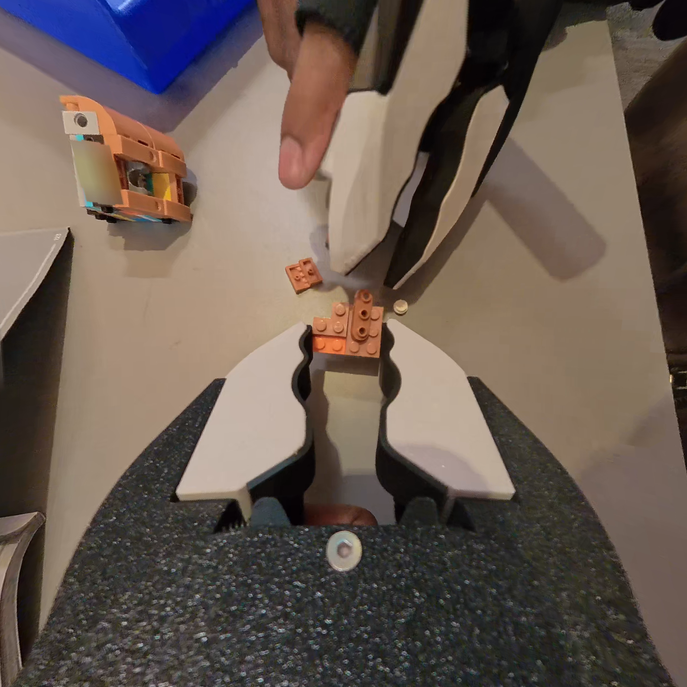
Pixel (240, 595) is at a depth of two inches.
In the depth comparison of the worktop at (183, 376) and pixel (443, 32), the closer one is pixel (443, 32).
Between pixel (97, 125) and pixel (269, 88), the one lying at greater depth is pixel (269, 88).
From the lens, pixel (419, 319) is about seven inches away.
